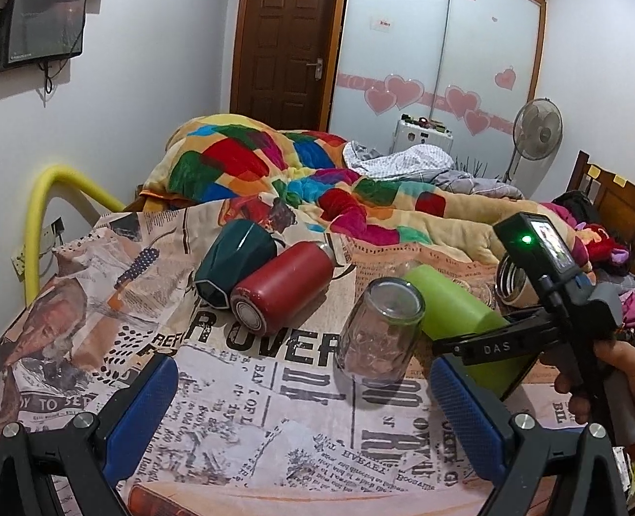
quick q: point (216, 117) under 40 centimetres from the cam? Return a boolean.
false
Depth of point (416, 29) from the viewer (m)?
About 1.561 metres from the camera.
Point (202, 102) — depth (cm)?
214.1 centimetres or so.
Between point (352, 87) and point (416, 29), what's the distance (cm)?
Somewhere around 66.3 centimetres.
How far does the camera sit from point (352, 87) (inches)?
Roughly 73.3 inches from the viewpoint.
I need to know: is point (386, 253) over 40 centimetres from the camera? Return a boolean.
true
